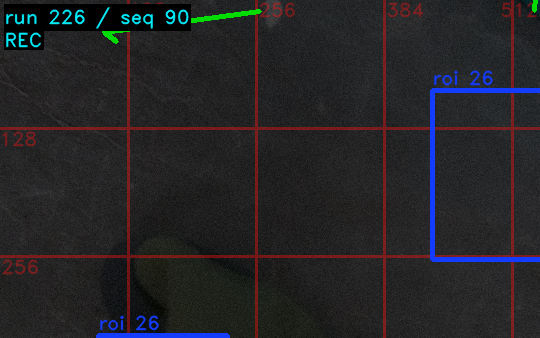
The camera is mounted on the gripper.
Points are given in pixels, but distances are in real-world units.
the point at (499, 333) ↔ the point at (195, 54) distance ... 150 mm.
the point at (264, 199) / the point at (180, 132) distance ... 34 mm.
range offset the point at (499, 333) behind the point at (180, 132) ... 25 mm.
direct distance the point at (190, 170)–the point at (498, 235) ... 123 mm.
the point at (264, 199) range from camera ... 148 mm.
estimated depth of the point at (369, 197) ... 160 mm.
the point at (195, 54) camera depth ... 150 mm.
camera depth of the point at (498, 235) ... 175 mm.
